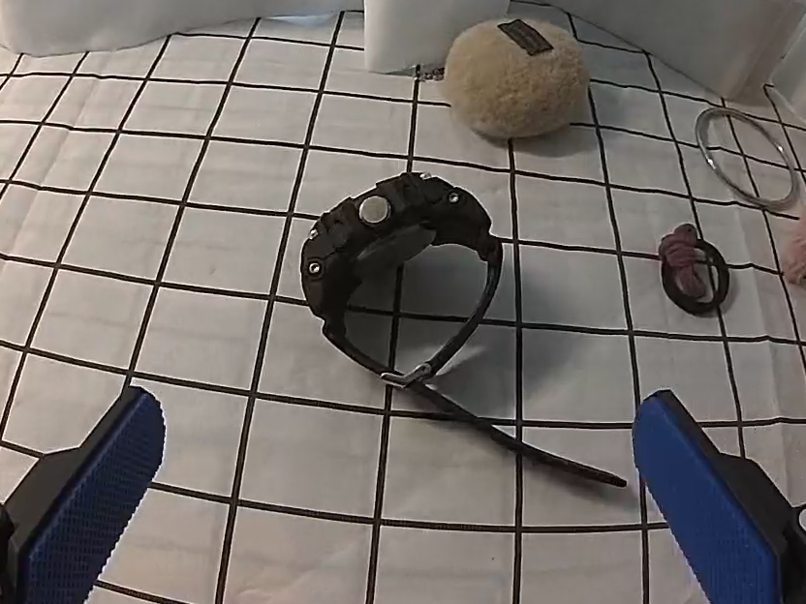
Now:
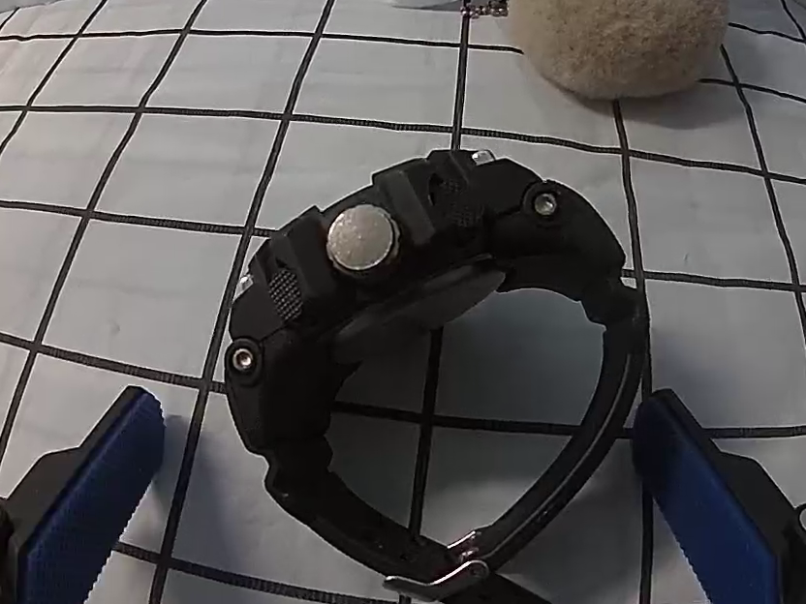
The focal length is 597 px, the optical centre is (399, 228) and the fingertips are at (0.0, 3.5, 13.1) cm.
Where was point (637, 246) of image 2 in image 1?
[516, 227]
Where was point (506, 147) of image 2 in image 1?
[439, 169]
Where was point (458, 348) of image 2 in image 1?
[411, 277]
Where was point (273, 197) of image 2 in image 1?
[303, 195]
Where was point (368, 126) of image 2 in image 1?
[355, 153]
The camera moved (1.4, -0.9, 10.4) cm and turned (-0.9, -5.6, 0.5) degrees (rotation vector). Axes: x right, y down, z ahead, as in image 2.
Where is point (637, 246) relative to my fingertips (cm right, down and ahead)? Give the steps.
In image 1: (516, 227)
Lens distortion: too large to triangulate
Estimated depth ≈ 13.6 cm
Right of the camera ≈ 5.8 cm
Down from the camera ≈ 0.4 cm
From the fingertips = (right, down, depth) − fingertips = (5.8, 0.4, 13.6) − (0.0, 3.5, 13.1) = (5.8, -3.1, 0.5) cm
Is that point where the fingertips would close? no
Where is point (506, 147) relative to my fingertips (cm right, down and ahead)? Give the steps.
In image 1: (439, 169)
Lens distortion: too large to triangulate
Estimated depth ≈ 15.3 cm
Right of the camera = (x − centre x) × depth ÷ focal length = (506 − 399) × 15.3 ÷ 597 = 2.7 cm
Down from the camera = (y − centre y) × depth ÷ focal length = (147 − 228) × 15.3 ÷ 597 = -2.1 cm
From the fingertips = (right, down, depth) − fingertips = (2.7, -2.1, 15.3) − (0.0, 3.5, 13.1) = (2.7, -5.6, 2.2) cm
Is that point where the fingertips would close? no
